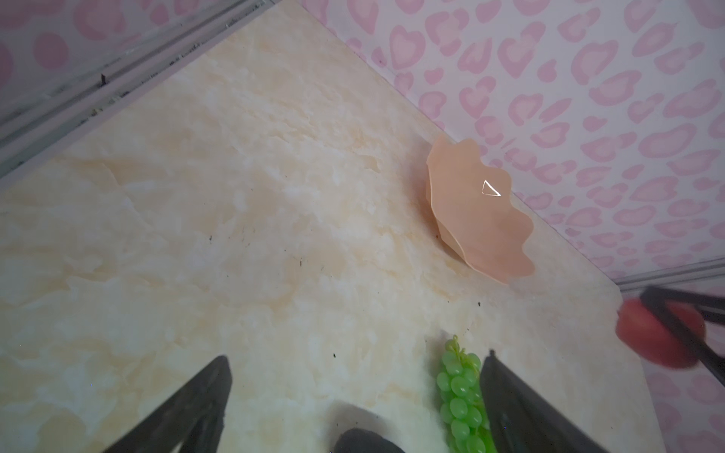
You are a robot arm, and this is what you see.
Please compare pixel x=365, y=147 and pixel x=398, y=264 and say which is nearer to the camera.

Comparing pixel x=365, y=147 and pixel x=398, y=264, the smaller distance from the camera belongs to pixel x=398, y=264.

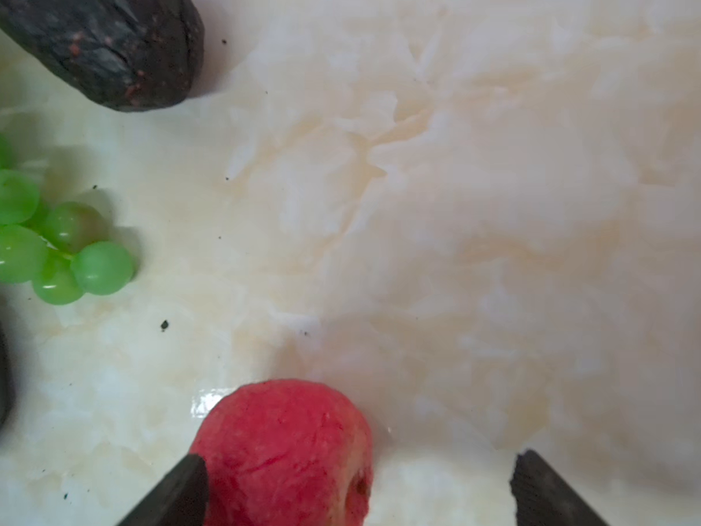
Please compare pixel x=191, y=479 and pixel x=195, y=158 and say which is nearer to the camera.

Comparing pixel x=191, y=479 and pixel x=195, y=158, the smaller distance from the camera belongs to pixel x=191, y=479.

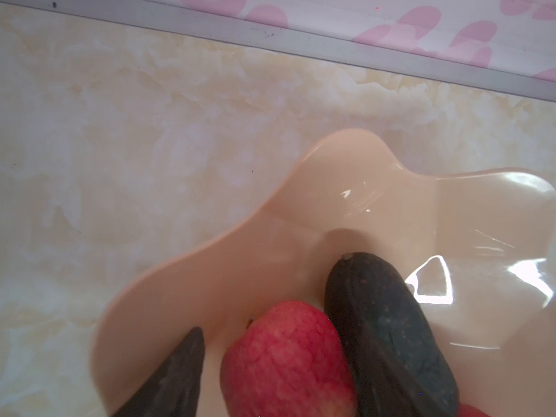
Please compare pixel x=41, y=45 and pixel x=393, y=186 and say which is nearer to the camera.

Comparing pixel x=41, y=45 and pixel x=393, y=186, the smaller distance from the camera belongs to pixel x=393, y=186.

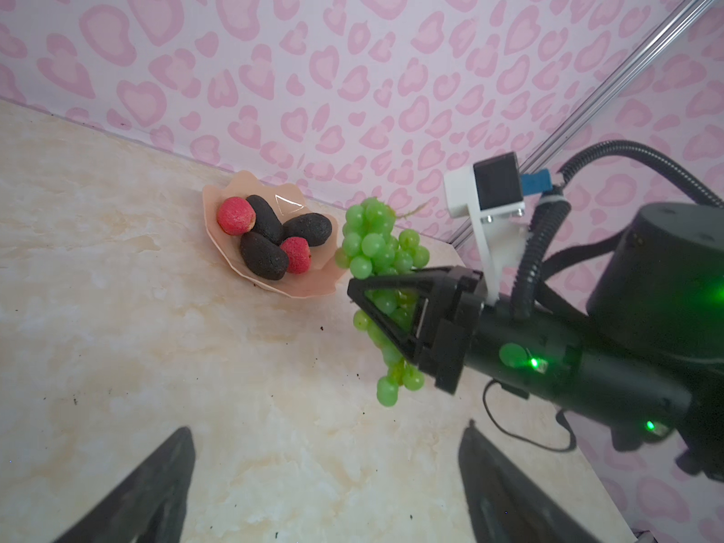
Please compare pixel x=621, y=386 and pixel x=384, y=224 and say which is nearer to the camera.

Comparing pixel x=621, y=386 and pixel x=384, y=224, the smaller distance from the camera belongs to pixel x=621, y=386.

